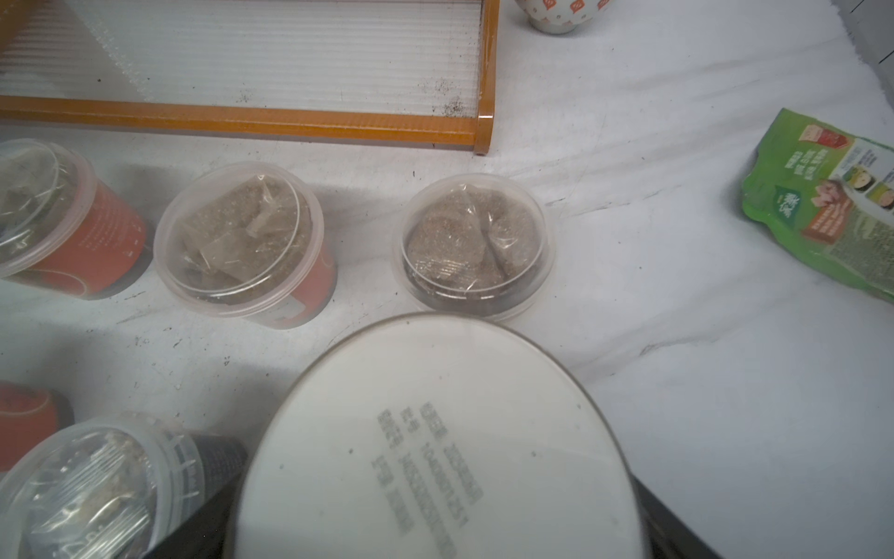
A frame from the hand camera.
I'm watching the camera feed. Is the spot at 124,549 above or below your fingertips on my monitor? The spot at 124,549 appears below the fingertips in the picture.
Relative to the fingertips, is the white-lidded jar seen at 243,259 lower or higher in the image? The white-lidded jar seen at 243,259 is higher in the image.
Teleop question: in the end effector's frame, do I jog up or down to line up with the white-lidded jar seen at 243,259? Go up.
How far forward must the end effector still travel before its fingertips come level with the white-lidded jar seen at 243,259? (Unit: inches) About 3.0 in, forward only.
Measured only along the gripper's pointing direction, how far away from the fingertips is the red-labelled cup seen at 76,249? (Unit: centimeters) About 9.9 cm along the axis.
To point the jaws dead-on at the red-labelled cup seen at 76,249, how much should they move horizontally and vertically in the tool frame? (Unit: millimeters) Move the gripper 203 mm left and 24 mm up.
